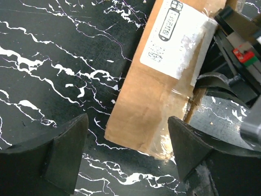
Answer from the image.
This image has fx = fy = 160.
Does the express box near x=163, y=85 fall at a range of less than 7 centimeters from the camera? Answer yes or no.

no

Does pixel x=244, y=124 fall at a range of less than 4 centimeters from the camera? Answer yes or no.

no

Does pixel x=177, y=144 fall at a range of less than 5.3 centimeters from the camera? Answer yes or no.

no

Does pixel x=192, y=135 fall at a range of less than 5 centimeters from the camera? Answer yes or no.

no

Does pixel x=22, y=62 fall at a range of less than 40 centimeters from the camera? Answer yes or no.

yes

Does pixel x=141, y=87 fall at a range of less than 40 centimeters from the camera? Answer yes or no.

yes

